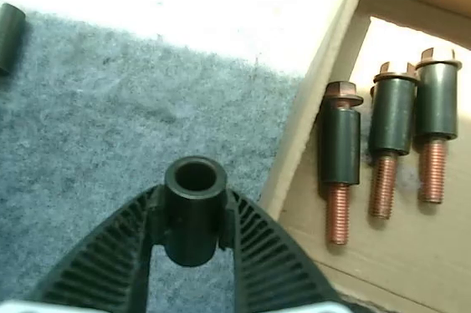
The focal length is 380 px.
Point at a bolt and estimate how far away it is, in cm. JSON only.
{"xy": [340, 129], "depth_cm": 17.5}
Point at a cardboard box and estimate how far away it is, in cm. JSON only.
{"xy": [405, 0], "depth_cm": 20.5}
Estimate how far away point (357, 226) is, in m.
0.181
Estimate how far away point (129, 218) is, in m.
0.109
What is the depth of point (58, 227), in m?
0.183
